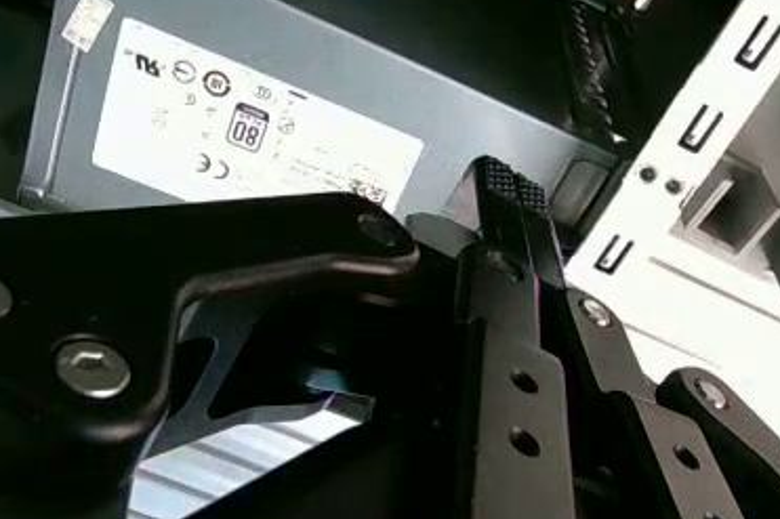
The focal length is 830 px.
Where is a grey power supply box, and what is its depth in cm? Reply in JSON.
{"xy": [259, 40], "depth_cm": 19.8}
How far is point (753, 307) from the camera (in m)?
0.426
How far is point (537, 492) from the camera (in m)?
0.076
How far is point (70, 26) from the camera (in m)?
0.198
